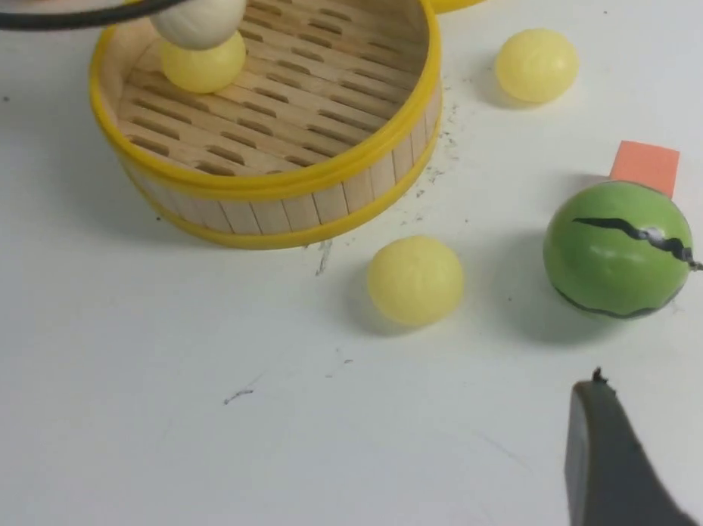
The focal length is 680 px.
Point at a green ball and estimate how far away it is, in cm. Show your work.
Pixel: (618, 260)
Opposite edges: (546, 233), (691, 265)
Apparent span = sqrt((691 - 546)^2 + (265 - 233)^2) = 148 px
Real span ≈ 7.3 cm
Depth = focal length * real span / apparent span = 680 * 7.3 / 148 = 33.5 cm
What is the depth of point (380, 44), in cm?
47.4
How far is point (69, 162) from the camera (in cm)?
47.5
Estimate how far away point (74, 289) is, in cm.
42.3
